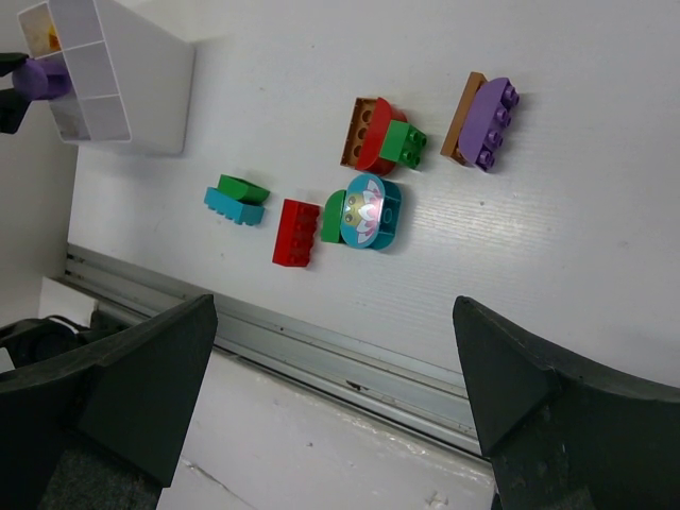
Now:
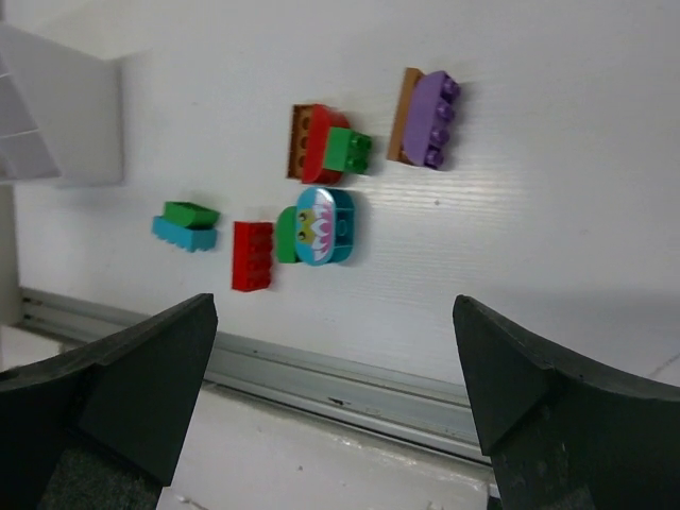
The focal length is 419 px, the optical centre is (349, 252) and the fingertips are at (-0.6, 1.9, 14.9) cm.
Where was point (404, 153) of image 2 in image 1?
[458, 150]
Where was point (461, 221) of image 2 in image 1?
[503, 222]
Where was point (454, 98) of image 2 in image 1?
[512, 105]
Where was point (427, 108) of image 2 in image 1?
[486, 112]
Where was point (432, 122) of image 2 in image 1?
[489, 125]
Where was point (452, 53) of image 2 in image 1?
[518, 64]
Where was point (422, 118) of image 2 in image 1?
[479, 120]
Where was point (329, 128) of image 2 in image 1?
[390, 120]
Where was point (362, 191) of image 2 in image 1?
[411, 185]
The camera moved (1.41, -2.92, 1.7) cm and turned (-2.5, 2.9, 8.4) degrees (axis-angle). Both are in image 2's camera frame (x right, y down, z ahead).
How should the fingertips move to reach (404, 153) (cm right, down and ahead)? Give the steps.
Same point in image 1: (458, 150)
Lens distortion: small
Without the rotation = (458, 150) rotated by (2.5, -2.9, -8.4) degrees = (420, 118)
Disparity in y = 118 − 153 = -35 px
Pixels from centre = 118 − 252 = -134 px
Depth = (focal length × move down − pixels from centre × move ahead) ÷ disparity = (419 × (-2.92) − (-134) × 1.7) ÷ (-35) = (-1223.48 − (-227.8)) ÷ (-35) = -995.68 ÷ (-35) = 28.4 cm
Right of the camera = (x − centre x) × depth ÷ focal length = (404 − 349) × 28.4 ÷ 419 = 3.7 cm
Down from the camera = (y − centre y) × depth ÷ focal length = (153 − 252) × 28.4 ÷ 419 = -6.7 cm
Offset = (right, down, depth) − fingertips = (3.7, -6.7, 28.4) − (-0.6, 1.9, 14.9) = (4.3, -8.6, 13.5) cm
If I closed now, would that point be between the fingertips? no
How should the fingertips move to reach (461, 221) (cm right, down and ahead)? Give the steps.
Same point in image 1: (503, 222)
Lens distortion: small
Without the rotation = (503, 222) rotated by (2.5, -2.9, -8.4) degrees = (473, 184)
Disparity in y = 184 − 221 = -37 px
Pixels from centre = 184 − 252 = -68 px
Depth = (focal length × move down − pixels from centre × move ahead) ÷ disparity = (419 × (-2.92) − (-68) × 1.7) ÷ (-37) = (-1223.48 − (-115.6)) ÷ (-37) = -1107.88 ÷ (-37) = 29.9 cm
Right of the camera = (x − centre x) × depth ÷ focal length = (461 − 349) × 29.9 ÷ 419 = 8.0 cm
Down from the camera = (y − centre y) × depth ÷ focal length = (221 − 252) × 29.9 ÷ 419 = -2.2 cm
Offset = (right, down, depth) − fingertips = (8.0, -2.2, 29.9) − (-0.6, 1.9, 14.9) = (8.6, -4.1, 15.0) cm
If I closed now, would that point be between the fingertips? no
